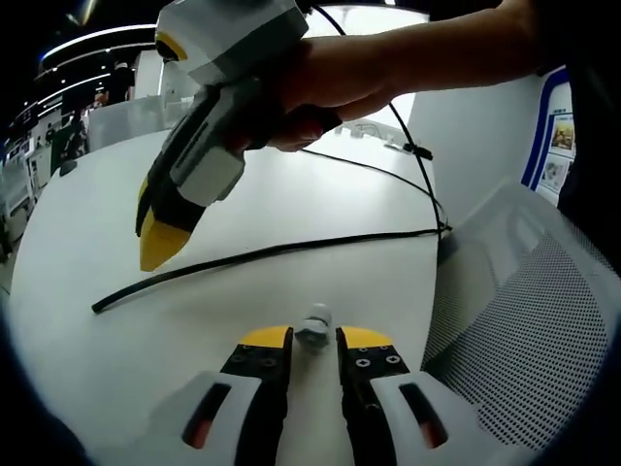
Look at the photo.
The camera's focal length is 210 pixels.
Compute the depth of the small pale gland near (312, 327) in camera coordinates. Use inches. It's roughly 5 in from the lens.
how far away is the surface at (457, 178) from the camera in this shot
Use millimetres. Estimated at 1928 mm.
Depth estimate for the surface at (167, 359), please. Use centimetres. Approximately 9 cm.
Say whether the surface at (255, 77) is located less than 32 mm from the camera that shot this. Nope.
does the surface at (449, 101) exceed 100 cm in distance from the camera Yep.
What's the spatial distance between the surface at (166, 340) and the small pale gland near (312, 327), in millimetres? About 104 mm.
